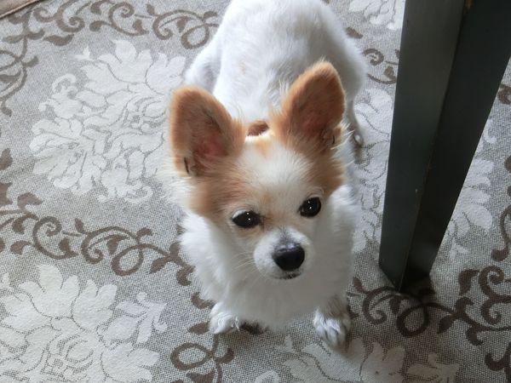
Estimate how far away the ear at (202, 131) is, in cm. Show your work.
Edges: (200, 88), (200, 177)
True size ≈ 7.2 cm
Size in the image = 177 - 88 = 89 px
Focal length ≈ 1180 px
Distance from the camera = focal length * true size / size in the image = 1180 * 7.2 / 89 = 95.5 cm
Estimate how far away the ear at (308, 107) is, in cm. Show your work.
Edges: (322, 61), (321, 153)
True size ≈ 7.5 cm
Size in the image = sqrt((322 - 321)^2 + (153 - 61)^2) = 92 px
Distance from the camera = focal length * true size / size in the image = 1180 * 7.5 / 92 = 96.2 cm
